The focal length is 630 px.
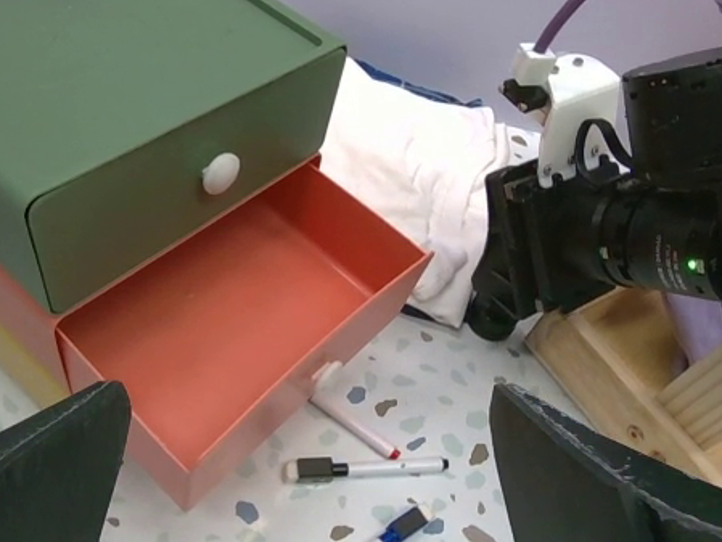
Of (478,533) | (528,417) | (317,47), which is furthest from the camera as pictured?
(478,533)

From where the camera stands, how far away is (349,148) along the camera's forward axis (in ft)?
1.823

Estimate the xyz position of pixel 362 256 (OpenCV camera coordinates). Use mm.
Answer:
(1, -9, 399)

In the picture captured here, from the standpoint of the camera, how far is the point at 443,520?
403 millimetres

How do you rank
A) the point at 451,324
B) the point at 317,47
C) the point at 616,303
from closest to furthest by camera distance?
the point at 317,47 < the point at 451,324 < the point at 616,303

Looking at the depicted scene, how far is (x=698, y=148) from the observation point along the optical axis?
28.8 centimetres

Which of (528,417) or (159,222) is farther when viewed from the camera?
(159,222)

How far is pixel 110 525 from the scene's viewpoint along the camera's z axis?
354 mm

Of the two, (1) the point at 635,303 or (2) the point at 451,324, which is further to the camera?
(1) the point at 635,303

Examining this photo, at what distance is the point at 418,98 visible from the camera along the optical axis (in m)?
0.638

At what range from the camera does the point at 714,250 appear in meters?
0.291

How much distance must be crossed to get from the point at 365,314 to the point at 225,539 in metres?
0.164

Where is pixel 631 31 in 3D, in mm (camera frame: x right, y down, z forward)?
(278, -246, 657)

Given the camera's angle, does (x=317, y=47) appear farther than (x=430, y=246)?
No

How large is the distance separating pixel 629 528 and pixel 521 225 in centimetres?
32.5

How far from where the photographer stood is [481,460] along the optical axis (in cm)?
43.8

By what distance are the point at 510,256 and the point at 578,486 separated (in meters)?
0.324

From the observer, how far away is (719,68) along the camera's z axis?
0.273 metres

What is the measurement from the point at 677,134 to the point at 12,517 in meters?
0.298

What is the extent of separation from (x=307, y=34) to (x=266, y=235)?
14.2 cm

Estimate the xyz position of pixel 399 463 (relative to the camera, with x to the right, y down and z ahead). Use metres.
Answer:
(0.025, 0.128, 0.413)

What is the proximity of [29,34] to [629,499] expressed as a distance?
29.6 cm

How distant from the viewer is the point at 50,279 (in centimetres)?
24.7
